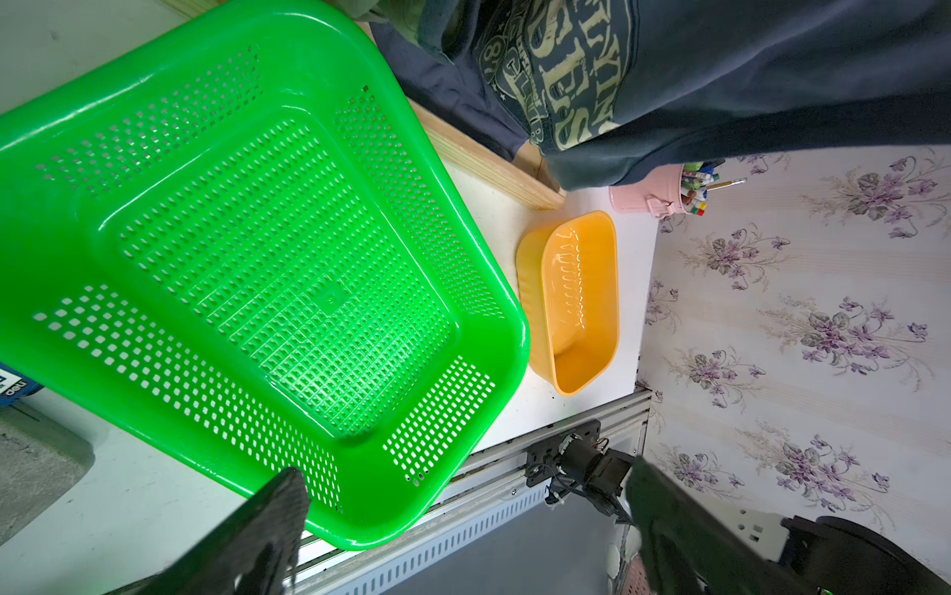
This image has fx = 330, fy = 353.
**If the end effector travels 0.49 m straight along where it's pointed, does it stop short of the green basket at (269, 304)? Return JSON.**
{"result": false}

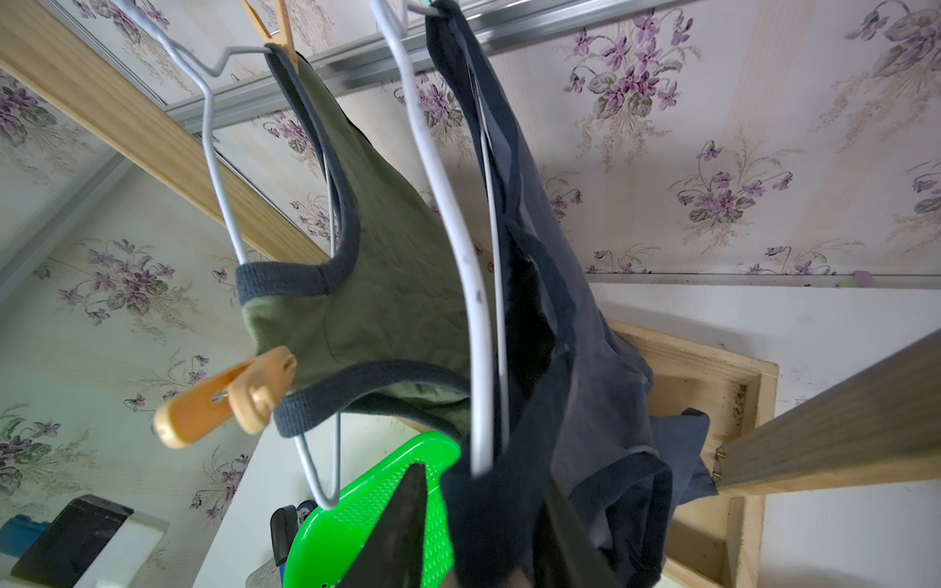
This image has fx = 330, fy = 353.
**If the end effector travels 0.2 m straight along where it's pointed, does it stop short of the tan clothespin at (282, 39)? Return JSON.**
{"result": true}

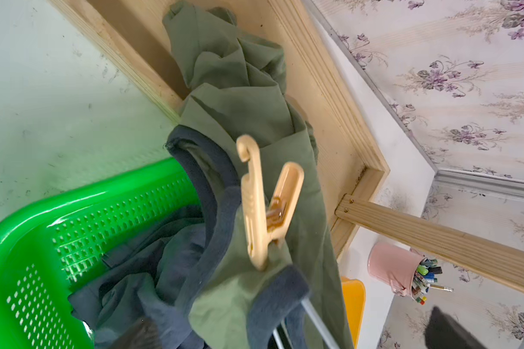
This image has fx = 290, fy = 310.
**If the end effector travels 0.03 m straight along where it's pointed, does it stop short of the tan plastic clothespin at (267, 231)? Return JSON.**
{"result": true}

